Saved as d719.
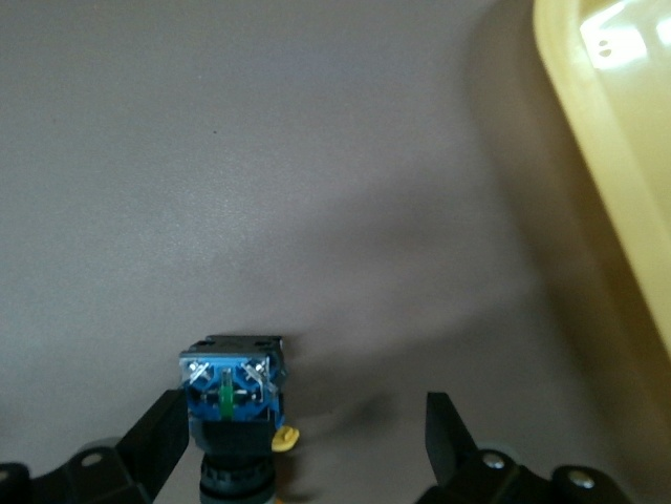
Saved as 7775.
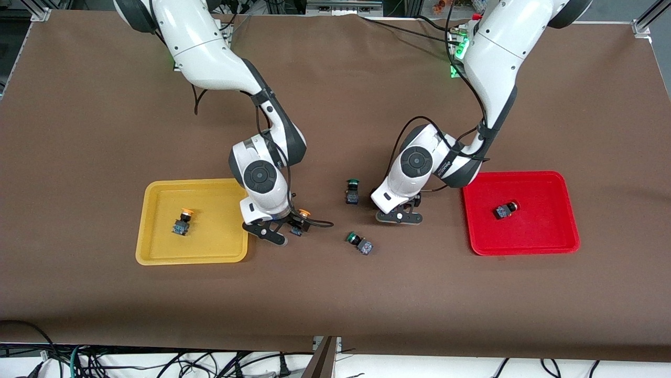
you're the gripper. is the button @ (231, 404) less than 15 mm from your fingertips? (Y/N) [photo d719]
N.
